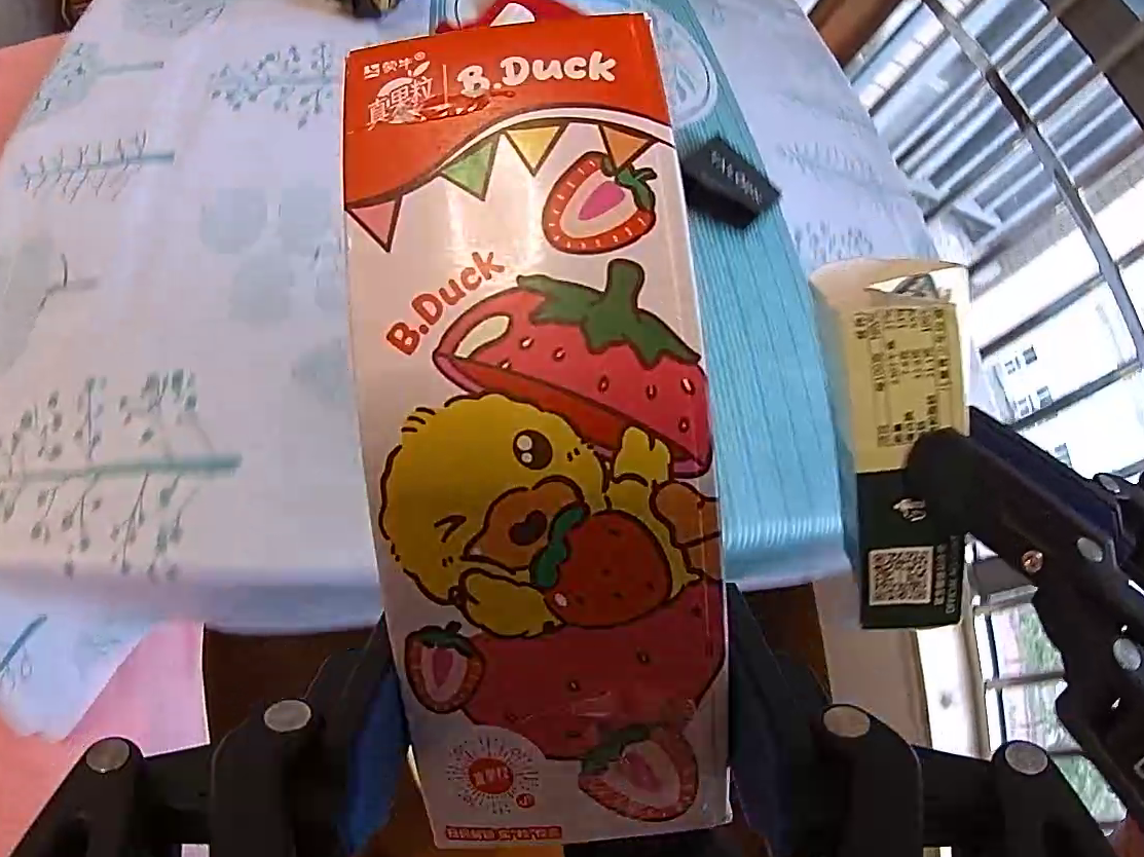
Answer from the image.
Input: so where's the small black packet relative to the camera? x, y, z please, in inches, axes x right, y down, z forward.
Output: (4.2, -6.1, 13.9)
